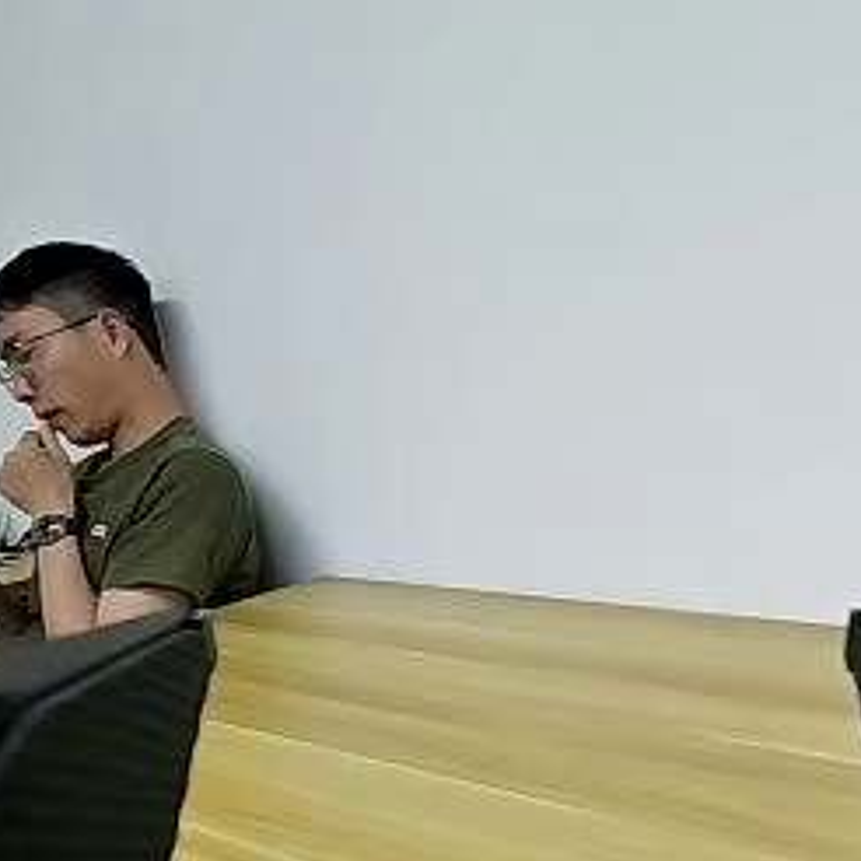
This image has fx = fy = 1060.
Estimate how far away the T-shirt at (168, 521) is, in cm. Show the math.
Actual span ≈ 20.2 cm
Edge pixels: (81, 551), (250, 494)
Apparent span = sqrt((250 - 81)^2 + (551 - 494)^2) = 178 px
Depth = focal length * actual span / apparent span = 1060 * 20.2 / 178 = 120.3 cm
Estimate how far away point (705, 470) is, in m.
0.899
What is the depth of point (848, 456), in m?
0.820
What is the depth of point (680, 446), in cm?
90.7
